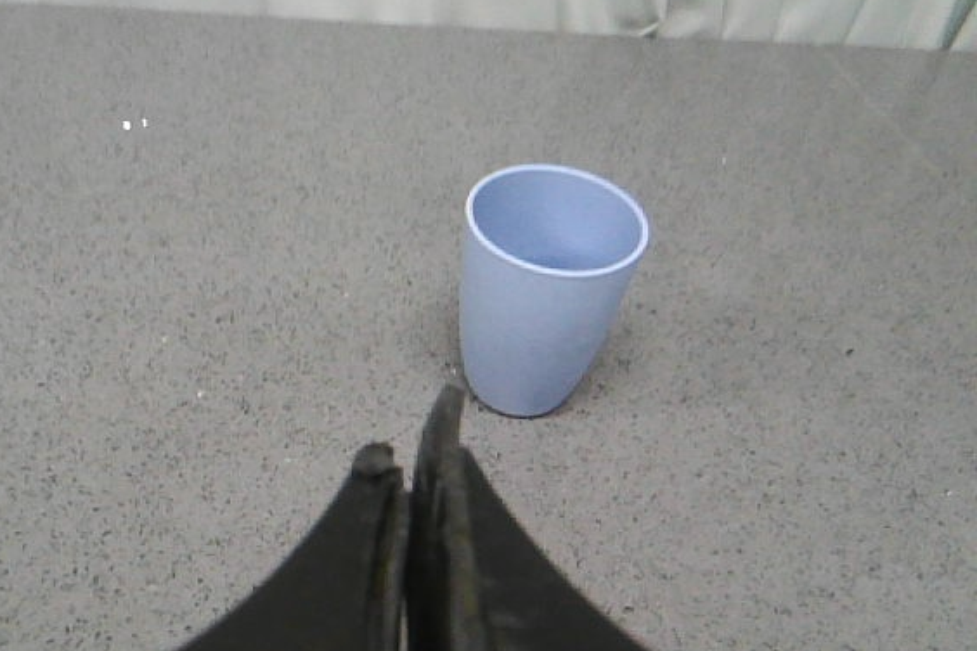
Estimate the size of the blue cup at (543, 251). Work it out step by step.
Real size: about 11.8 cm
Edges: (480, 399), (579, 170)
Apparent size = sqrt((579 - 480)^2 + (399 - 170)^2) = 249 px
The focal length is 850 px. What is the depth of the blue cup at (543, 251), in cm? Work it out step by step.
Distance from the camera = focal length * real size / apparent size = 850 * 11.8 / 249 = 40.3 cm
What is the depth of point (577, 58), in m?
0.71
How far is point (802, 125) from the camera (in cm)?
65.6
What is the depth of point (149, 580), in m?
0.34
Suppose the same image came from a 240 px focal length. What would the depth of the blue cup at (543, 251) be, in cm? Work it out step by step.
Distance from the camera = focal length * real size / apparent size = 240 * 11.8 / 249 = 11.4 cm
